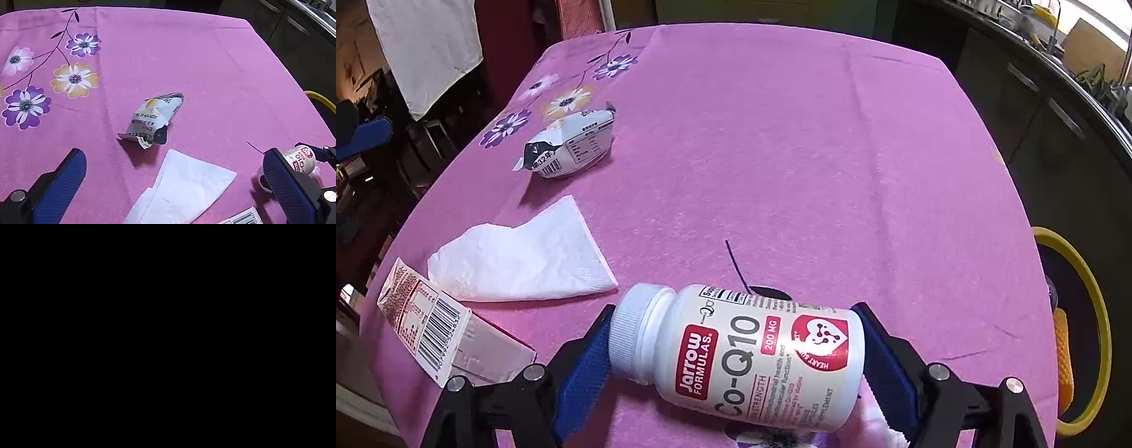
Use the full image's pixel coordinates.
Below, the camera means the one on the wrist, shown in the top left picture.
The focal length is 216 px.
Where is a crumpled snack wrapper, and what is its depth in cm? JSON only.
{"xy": [153, 120], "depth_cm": 22.2}
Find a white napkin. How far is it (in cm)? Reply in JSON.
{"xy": [179, 197], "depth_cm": 19.4}
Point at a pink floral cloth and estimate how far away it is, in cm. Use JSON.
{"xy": [162, 57], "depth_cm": 36.8}
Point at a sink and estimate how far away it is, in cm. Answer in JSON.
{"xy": [335, 24], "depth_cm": 93.3}
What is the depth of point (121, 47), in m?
0.360
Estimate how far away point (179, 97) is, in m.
0.262
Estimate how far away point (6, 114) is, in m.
0.213
